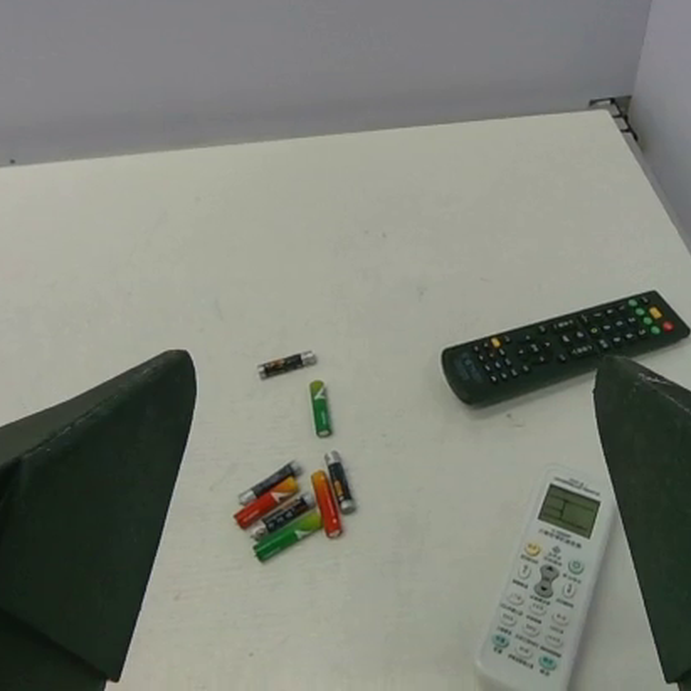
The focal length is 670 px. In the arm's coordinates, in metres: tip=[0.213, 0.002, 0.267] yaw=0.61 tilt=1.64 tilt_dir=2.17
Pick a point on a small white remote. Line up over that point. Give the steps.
Small white remote: pixel (530, 644)
Where the gripper would land: (435, 683)
Gap right in the picture ≈ 0.049 m
Gap up in the picture ≈ 0.011 m
Picture right, in the arm's axes = (cos(yaw), sin(yaw)) = (cos(0.61), sin(0.61)) = (0.820, 0.573)
Picture up, in the arm's axes = (-sin(yaw), cos(yaw)) = (-0.573, 0.820)
Move = gap right * picture right + gap up * picture up = 0.049 * (0.820, 0.573) + 0.011 * (-0.573, 0.820) = (0.034, 0.037) m
New position = tip + move = (0.213, 0.002) + (0.034, 0.037) = (0.247, 0.039) m
Length of the move = sqrt(0.034^2 + 0.037^2) = 0.050 m
Lined up before moving (within 0.02 m)? 0.050 >= 0.02, so no
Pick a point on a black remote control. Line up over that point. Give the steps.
Black remote control: pixel (500, 367)
Where the gripper would land: (435, 683)
Gap right in the picture ≈ 0.052 m
Gap up in the picture ≈ 0.187 m
Picture right, in the arm's axes = (cos(yaw), sin(yaw)) = (cos(0.61), sin(0.61)) = (0.820, 0.573)
Picture up, in the arm's axes = (-sin(yaw), cos(yaw)) = (-0.573, 0.820)
Move = gap right * picture right + gap up * picture up = 0.052 * (0.820, 0.573) + 0.187 * (-0.573, 0.820) = (-0.065, 0.183) m
New position = tip + move = (0.213, 0.002) + (-0.065, 0.183) = (0.148, 0.185) m
Length of the move = sqrt((-0.065)^2 + 0.183^2) = 0.194 m
Lined up before moving (within 0.02 m)? 0.194 >= 0.02, so no
